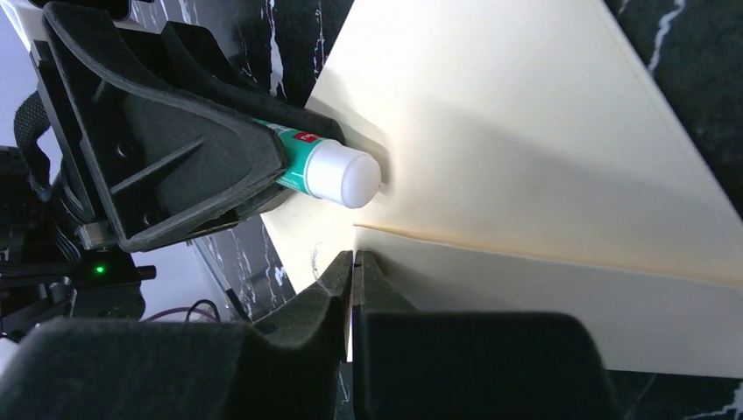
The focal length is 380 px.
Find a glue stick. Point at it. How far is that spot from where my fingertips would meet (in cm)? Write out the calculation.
Where the fingertips would meet: pixel (352, 258), depth ≈ 14.9 cm
Glue stick: pixel (320, 174), depth ≈ 11.3 cm
Forward = object depth - fingertip depth = 11.3 - 14.9 = -3.6 cm
Right of the fingertips ≈ -0.8 cm
Down from the fingertips ≈ -2.9 cm
Straight-line distance = √(forward² + right² + down²) = √((-3.6)² + (-0.8)² + (-2.9)²) = 4.7 cm
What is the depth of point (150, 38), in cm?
18.0
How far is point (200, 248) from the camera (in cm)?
61.9
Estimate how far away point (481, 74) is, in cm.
8.3
